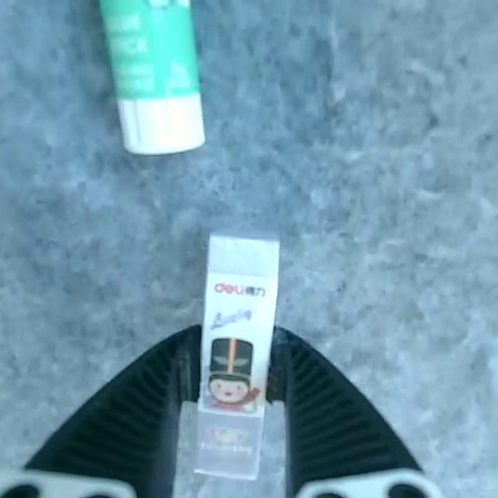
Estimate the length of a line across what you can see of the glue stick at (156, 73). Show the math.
Physical size ~ 1.9 cm
Edges: (114, 79), (197, 69)
Apparent size = sqrt((197 - 114)**2 + (79 - 69)**2) = 84 px
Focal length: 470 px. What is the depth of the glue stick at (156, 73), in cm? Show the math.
Distance from the camera = focal length * physical size / apparent size = 470 * 1.9 / 84 = 10.6 cm
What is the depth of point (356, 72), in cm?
11.9
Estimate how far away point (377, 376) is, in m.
0.159
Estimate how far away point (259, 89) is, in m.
0.122
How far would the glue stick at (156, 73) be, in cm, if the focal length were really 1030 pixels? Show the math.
Distance from the camera = focal length * physical size / apparent size = 1030 * 1.9 / 84 = 23.3 cm
